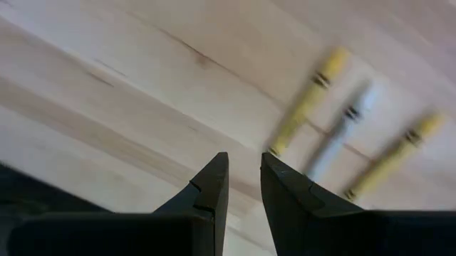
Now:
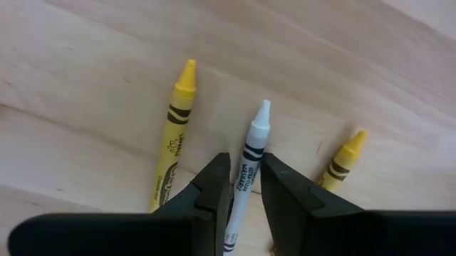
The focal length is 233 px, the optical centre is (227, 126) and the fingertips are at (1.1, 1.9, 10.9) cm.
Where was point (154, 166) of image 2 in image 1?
[285, 116]
